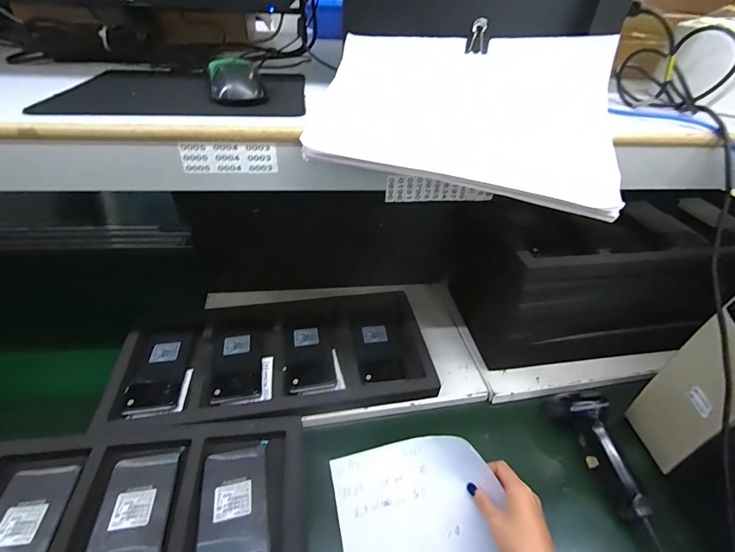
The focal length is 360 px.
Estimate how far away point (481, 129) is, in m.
0.320
